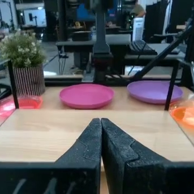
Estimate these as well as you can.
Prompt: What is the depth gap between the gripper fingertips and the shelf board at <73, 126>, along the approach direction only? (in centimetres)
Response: 24.7 cm

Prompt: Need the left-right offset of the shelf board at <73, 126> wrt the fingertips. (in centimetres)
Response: 3.6 cm left

